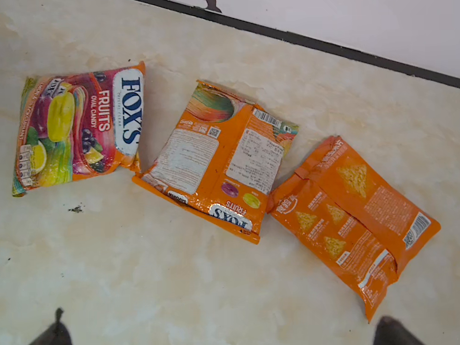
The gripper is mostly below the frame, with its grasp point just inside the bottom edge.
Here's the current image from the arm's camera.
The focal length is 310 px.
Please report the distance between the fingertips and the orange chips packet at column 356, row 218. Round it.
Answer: I'd put it at 26 centimetres.
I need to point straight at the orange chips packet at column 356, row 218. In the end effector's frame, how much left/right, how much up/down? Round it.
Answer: Move the gripper 14 centimetres right and 10 centimetres down.
